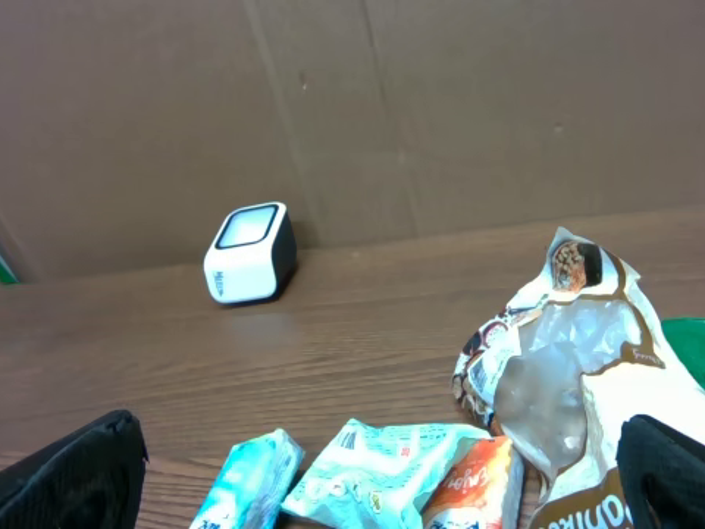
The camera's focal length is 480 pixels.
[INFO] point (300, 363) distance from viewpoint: 45.1 cm
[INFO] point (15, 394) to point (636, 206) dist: 73.6 cm
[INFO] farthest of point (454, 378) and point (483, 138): Point (483, 138)
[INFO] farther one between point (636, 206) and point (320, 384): Point (636, 206)
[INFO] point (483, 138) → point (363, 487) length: 43.5 cm
